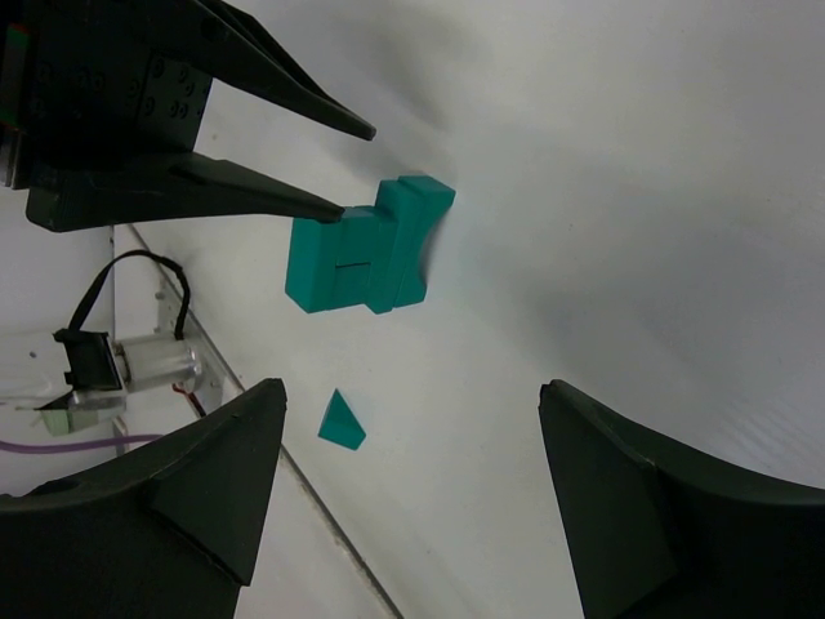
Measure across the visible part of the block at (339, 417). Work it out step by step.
Real size: about 3.0 cm
Opposite edges: (326, 412), (361, 427)
Apparent size = sqrt((361 - 326)^2 + (427 - 412)^2) = 38 px
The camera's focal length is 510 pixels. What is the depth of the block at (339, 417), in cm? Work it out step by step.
Distance from the camera = focal length * real size / apparent size = 510 * 3.0 / 38 = 40.3 cm
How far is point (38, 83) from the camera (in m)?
0.149
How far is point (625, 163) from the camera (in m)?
0.219
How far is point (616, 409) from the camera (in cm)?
24.2
